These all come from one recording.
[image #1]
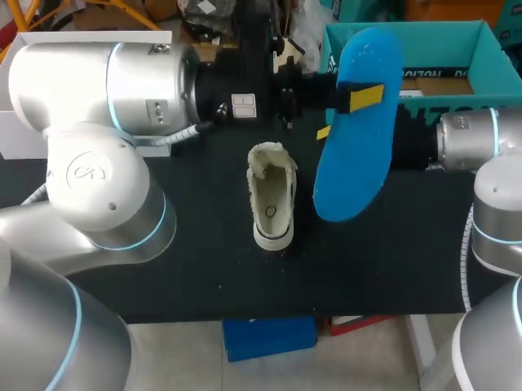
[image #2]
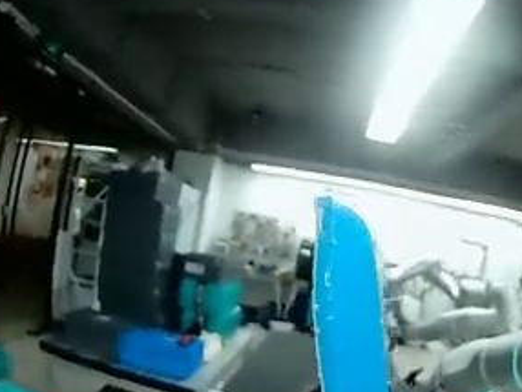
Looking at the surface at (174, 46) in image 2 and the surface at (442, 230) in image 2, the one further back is the surface at (442, 230) in image 2.
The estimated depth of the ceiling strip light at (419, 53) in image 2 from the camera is 2.03 meters.
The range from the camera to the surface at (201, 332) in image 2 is 1.81 meters.
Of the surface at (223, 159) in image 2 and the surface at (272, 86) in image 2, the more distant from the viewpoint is the surface at (223, 159) in image 2.
